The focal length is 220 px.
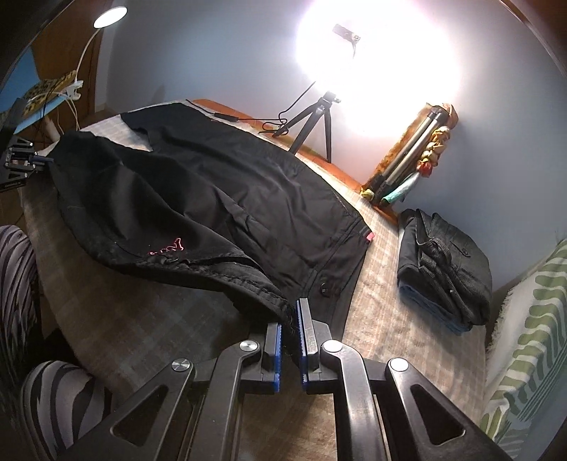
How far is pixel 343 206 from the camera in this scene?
414mm

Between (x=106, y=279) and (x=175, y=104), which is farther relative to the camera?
(x=175, y=104)

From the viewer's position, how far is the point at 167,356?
0.543ft

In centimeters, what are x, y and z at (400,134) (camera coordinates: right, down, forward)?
(27.8, -26.7, 43.0)

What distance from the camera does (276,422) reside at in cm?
16.5

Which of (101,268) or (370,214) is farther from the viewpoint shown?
(370,214)

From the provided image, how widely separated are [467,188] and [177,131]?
2.273 feet

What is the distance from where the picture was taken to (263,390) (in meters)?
0.063

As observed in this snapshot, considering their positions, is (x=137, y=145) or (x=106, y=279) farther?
(x=137, y=145)

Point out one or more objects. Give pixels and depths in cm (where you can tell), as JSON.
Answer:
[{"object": "small tripod", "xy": [315, 120], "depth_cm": 42.9}, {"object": "green-striped pillow", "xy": [524, 336]}, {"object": "clip-on lamp", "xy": [109, 15]}]

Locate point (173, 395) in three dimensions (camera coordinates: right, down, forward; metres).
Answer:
(-0.033, 0.044, 0.047)

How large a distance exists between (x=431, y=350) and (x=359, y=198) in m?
0.362

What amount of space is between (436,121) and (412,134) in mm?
77

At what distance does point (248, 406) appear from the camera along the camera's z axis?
169 mm

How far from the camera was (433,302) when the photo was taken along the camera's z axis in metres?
0.330

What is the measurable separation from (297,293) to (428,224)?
35.5cm

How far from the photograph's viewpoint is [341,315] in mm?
269

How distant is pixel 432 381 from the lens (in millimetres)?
251
